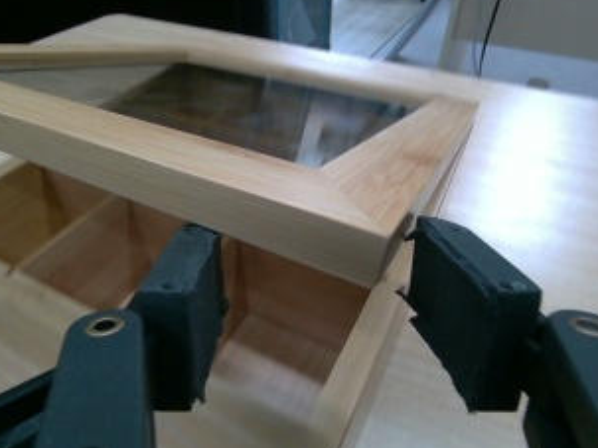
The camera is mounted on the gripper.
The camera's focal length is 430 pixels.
Is pixel (314, 439) less than 200mm out from the lens? True or false?
true
Please identify which of pixel (299, 364) and pixel (322, 58) is nearest the camera.
pixel (299, 364)
Depth estimate for pixel (210, 229), please. In mm, please.
98mm
What's the camera's distance to pixel (571, 283) in mm?
270mm
Compute the depth of pixel (95, 77) in camera coordinates. In mm, please.
248mm
how far away is pixel (579, 28) from the camera in this shot
In mm, please.
1385mm
